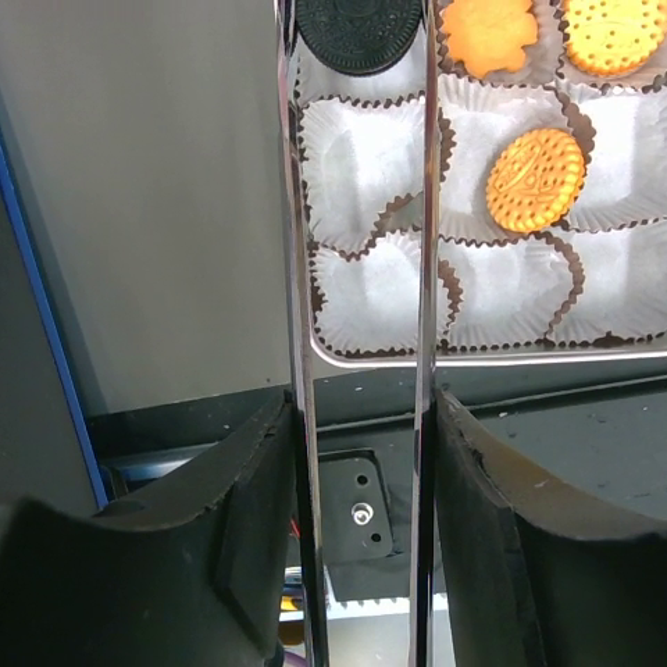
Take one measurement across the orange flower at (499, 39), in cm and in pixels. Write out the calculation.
Real size ≈ 4.0 cm
Edge pixels: (446, 39), (537, 39)
Apparent size = 537 - 446 = 91 px
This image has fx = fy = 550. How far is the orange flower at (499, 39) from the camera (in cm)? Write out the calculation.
Distance from the camera = focal length × real size / apparent size = 550 × 4.0 / 91 = 24.2 cm
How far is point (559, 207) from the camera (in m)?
0.239
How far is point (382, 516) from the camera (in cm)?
33.6
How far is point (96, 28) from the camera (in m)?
0.283
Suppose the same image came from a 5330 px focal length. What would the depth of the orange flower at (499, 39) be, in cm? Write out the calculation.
Distance from the camera = focal length × real size / apparent size = 5330 × 4.0 / 91 = 234.3 cm
